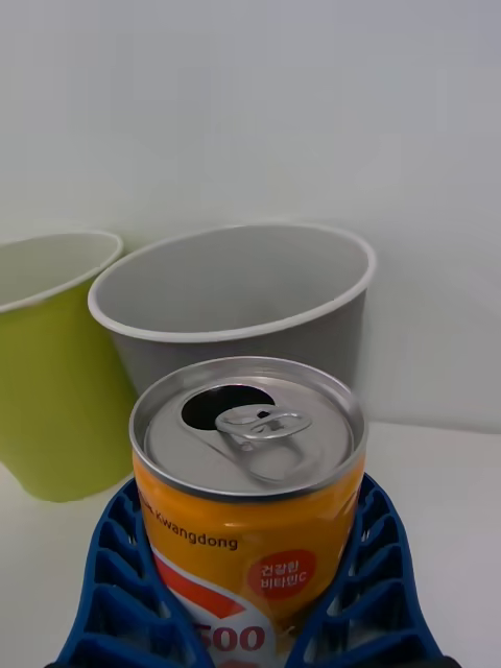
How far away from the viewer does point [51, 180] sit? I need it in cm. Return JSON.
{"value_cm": 43}

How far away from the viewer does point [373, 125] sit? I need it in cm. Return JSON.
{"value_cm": 32}

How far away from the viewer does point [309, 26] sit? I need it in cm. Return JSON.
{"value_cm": 30}

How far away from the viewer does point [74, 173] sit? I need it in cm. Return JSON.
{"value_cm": 42}

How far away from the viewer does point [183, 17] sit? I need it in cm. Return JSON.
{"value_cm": 32}

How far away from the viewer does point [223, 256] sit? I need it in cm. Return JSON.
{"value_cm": 39}

